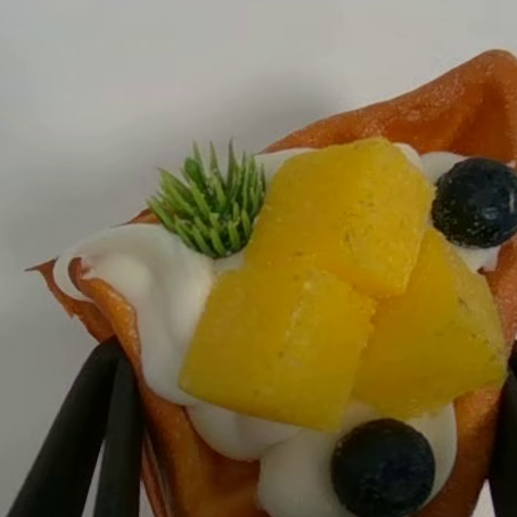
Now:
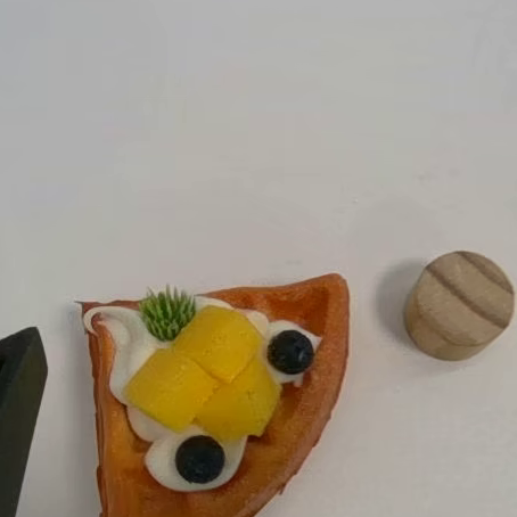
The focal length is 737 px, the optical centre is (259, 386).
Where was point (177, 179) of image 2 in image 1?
[238, 14]
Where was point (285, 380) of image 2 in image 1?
moved
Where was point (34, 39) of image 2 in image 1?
out of view
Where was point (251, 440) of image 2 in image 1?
moved
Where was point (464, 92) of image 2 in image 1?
out of view
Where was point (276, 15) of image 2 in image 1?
out of view
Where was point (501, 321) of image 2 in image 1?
out of view
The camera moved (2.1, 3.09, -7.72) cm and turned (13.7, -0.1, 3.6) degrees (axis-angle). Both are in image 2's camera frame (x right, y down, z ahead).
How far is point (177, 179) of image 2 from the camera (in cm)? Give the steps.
Same point in image 1: (238, 14)
Lens distortion: small
Corrected for the turn = (238, 14) rotated by (-13.7, 0.1, -3.6) degrees = (225, 216)
Parallax in x = 225 - 177 = 48 px
Pixels from centre = 225 - 259 = -34 px
Depth = (focal length * move right - pixels from centre * move ahead) / parallax = (737 * 2.1 - (-34) * (-7.72)) / 48 = (1547.7 - 262.48) / 48 = 1285.22 / 48 = 26.8 cm
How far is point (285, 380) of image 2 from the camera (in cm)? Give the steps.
Same point in image 1: it moved, so can't triangulate
Depth by eye ≈ 21.0 cm
